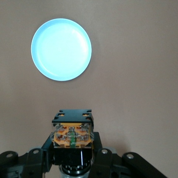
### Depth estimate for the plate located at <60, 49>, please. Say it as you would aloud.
Four hundred fifty-five millimetres.

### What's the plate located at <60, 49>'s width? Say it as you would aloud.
One hundred eighty-six millimetres.

